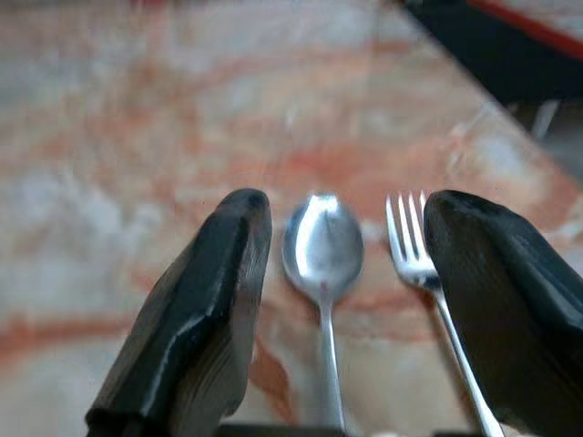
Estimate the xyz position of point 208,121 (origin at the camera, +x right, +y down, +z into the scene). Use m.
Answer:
(-0.073, -0.081, 0.333)

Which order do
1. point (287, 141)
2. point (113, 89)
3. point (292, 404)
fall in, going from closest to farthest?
point (292, 404) → point (287, 141) → point (113, 89)

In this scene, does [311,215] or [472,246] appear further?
[311,215]

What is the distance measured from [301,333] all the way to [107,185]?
182 mm

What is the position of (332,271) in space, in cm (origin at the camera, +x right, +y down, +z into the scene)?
(2.1, 2.9, 17.2)

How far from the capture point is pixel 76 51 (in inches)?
21.39

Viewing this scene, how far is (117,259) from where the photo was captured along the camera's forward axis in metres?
0.20

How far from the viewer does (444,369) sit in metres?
0.14

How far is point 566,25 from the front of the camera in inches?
20.43

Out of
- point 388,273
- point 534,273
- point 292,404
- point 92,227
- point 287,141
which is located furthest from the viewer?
point 287,141

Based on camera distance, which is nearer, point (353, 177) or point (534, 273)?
point (534, 273)

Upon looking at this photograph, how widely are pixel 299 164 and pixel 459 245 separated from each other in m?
0.20

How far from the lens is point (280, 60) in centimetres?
46.1

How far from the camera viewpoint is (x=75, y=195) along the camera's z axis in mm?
253

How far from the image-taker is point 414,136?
29.3cm

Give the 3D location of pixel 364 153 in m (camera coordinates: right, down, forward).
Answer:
(0.057, -0.044, 0.276)

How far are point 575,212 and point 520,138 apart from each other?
0.09 meters

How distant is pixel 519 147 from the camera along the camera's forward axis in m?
0.27

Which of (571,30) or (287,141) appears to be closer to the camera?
(287,141)

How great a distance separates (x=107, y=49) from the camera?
0.54 m

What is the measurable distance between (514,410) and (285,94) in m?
0.35

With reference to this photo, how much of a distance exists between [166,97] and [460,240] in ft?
1.20

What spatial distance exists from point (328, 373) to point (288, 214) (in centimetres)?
10.2
